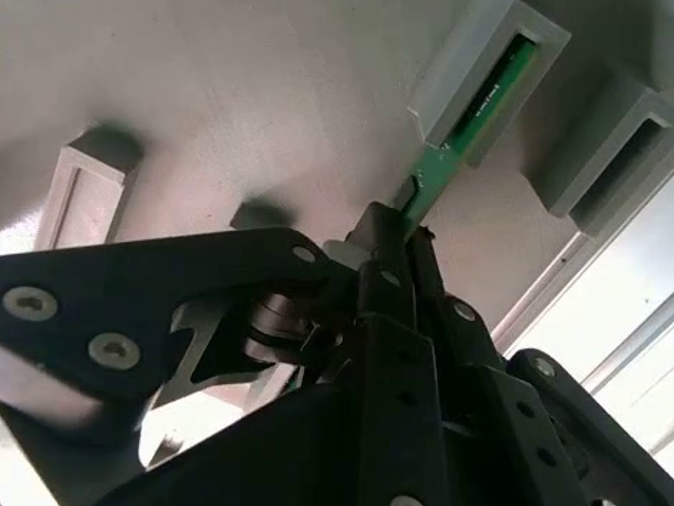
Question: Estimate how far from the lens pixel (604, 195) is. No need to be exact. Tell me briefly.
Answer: In camera coordinates, pixel (604, 195) has a depth of 5 in.

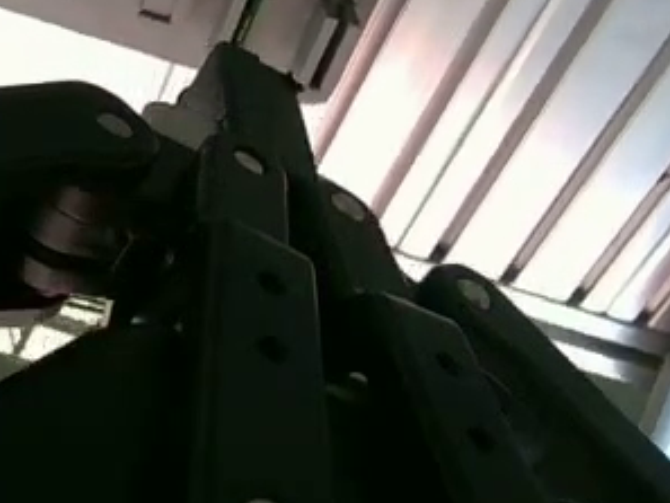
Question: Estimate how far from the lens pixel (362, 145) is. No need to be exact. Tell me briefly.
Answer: In camera coordinates, pixel (362, 145) has a depth of 16 in.

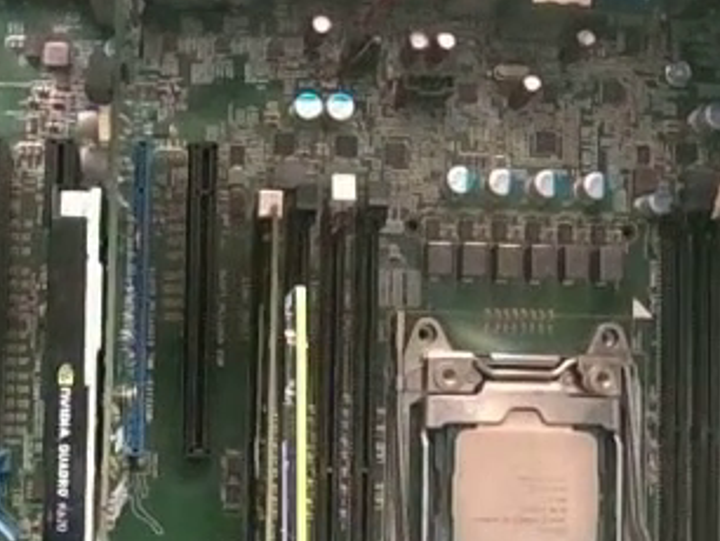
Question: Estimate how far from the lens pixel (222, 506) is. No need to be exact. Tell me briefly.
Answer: In camera coordinates, pixel (222, 506) has a depth of 10 in.

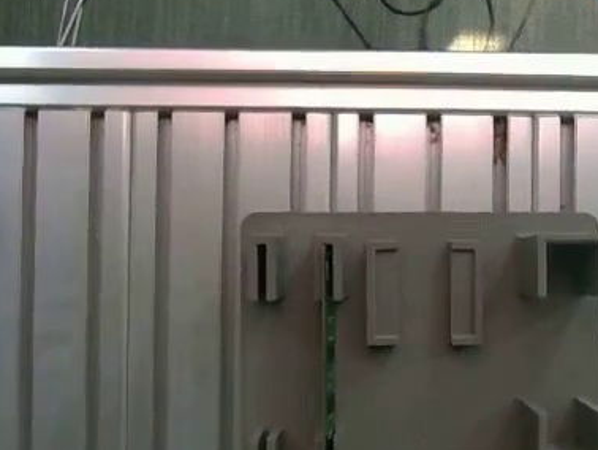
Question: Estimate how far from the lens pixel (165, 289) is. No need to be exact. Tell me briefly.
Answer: In camera coordinates, pixel (165, 289) has a depth of 15 in.

